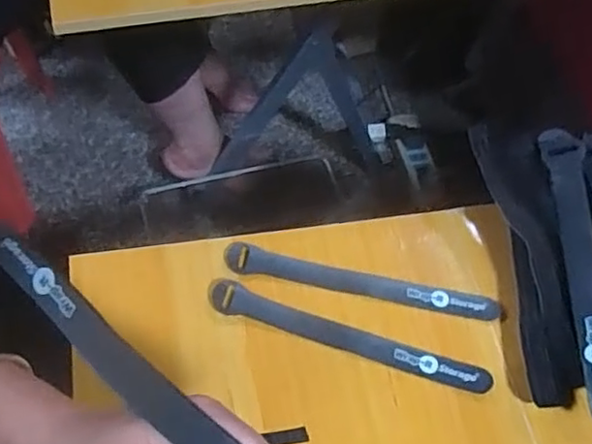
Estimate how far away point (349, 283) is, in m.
0.448
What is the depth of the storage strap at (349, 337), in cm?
43.0
